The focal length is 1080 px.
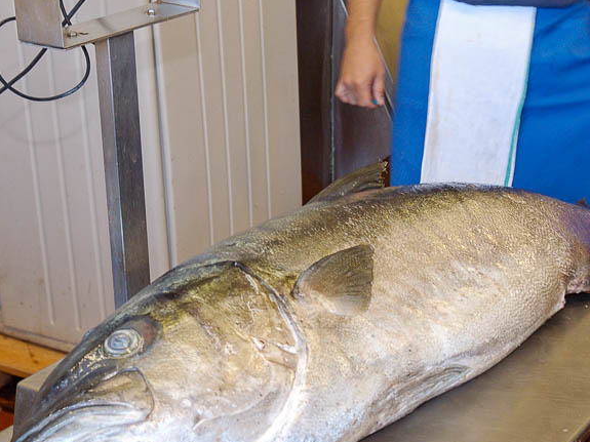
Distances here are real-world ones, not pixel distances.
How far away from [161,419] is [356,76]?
4.03 ft

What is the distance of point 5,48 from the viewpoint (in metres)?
2.85

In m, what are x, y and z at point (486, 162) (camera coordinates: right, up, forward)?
(0.40, 0.12, 2.20)

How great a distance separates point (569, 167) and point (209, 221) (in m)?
1.11

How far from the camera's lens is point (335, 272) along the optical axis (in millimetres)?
1287

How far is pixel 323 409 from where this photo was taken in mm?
1234

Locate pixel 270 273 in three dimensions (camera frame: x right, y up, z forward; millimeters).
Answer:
(-29, -62, 1290)

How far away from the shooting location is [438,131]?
2235 millimetres

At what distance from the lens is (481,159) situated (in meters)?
2.20

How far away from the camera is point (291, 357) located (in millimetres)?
1224

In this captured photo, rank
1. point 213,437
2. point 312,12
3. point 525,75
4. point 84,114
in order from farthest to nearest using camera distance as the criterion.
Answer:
1. point 312,12
2. point 84,114
3. point 525,75
4. point 213,437

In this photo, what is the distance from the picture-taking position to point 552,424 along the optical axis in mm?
1356

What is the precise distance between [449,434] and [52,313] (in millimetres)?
1958

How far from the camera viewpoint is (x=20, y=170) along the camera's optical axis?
9.73 feet

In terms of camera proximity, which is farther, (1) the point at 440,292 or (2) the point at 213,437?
(1) the point at 440,292

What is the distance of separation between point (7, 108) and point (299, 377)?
1.91 metres

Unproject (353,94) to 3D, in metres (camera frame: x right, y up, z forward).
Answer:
(0.12, 0.26, 2.24)

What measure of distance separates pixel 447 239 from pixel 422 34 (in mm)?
868

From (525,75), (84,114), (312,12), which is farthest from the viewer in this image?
(312,12)

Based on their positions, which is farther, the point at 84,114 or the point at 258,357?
the point at 84,114

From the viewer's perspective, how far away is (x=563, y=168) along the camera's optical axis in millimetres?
2200

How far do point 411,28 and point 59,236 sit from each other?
124 cm

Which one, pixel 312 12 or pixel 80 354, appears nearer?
pixel 80 354
